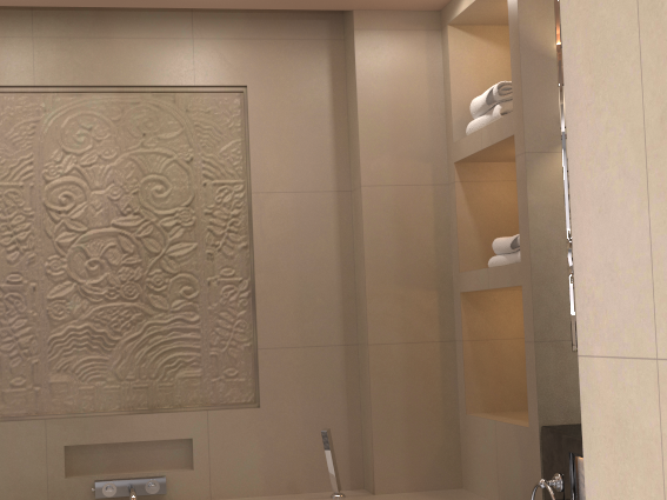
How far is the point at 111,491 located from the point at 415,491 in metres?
1.21

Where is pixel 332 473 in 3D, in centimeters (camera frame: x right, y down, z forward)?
(-1, 88, 409)

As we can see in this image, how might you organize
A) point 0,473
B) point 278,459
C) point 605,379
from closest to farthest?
point 605,379 → point 0,473 → point 278,459

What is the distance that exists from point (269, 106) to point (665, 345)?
10.6 feet

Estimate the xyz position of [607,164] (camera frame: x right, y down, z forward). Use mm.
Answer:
(350, -109, 1367)

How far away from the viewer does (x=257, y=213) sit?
4283 mm

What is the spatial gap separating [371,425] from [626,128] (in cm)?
299

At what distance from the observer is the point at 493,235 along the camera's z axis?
4.27 meters

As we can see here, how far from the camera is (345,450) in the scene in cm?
429

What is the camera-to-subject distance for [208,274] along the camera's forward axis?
13.9 feet

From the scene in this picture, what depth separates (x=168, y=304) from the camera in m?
4.20

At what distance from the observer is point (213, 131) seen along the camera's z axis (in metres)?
4.30

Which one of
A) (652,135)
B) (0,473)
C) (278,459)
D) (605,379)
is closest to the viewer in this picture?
(652,135)

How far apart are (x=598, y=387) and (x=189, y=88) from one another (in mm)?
3140

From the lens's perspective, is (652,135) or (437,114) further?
(437,114)

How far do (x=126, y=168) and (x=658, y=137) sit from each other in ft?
10.5

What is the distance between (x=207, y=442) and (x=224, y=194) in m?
1.02

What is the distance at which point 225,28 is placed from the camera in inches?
170

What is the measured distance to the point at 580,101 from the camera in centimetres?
144

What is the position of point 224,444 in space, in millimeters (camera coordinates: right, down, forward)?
(-443, 785, 4177)

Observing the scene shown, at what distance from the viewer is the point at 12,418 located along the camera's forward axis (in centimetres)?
401

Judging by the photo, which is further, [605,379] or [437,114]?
[437,114]

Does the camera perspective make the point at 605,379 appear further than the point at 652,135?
Yes
